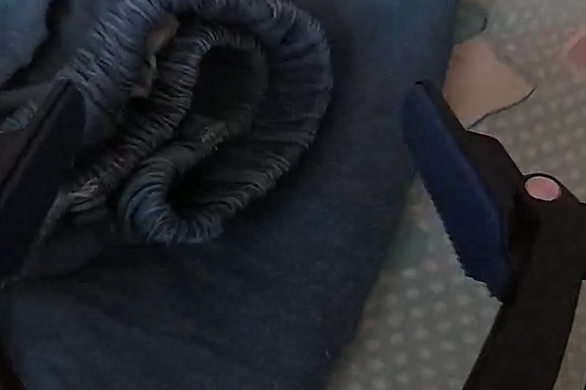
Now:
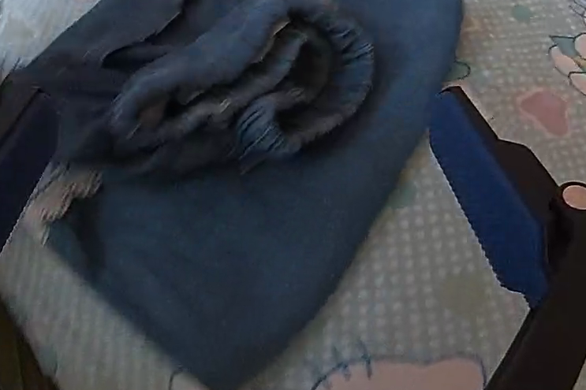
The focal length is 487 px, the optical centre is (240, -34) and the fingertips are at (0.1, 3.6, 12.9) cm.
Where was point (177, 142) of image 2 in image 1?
[42, 245]
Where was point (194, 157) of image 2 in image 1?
[73, 258]
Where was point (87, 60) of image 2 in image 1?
out of view
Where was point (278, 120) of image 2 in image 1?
[176, 194]
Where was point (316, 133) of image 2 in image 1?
[250, 193]
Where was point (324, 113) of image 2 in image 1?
[266, 150]
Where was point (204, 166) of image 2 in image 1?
[93, 263]
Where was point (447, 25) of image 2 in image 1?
out of view
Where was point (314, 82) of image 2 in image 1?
[247, 99]
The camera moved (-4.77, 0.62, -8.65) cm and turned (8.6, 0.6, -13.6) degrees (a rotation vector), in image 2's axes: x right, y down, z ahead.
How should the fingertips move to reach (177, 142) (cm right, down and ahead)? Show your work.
In image 1: (42, 245)
Lens distortion: too large to triangulate
Depth ≈ 20.8 cm
Right of the camera ≈ -2.9 cm
Down from the camera ≈ 7.9 cm
From the fingertips = (right, down, depth) − fingertips = (-2.9, 7.9, 20.8) − (0.1, 3.6, 12.9) = (-3.0, 4.3, 7.9) cm
Between the fingers? no
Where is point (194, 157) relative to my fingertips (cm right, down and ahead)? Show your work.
In image 1: (73, 258)
Lens distortion: too large to triangulate
Depth ≈ 20.8 cm
Right of the camera ≈ -2.1 cm
Down from the camera ≈ 8.7 cm
From the fingertips = (right, down, depth) − fingertips = (-2.1, 8.7, 20.8) − (0.1, 3.6, 12.9) = (-2.2, 5.1, 7.9) cm
Between the fingers? no
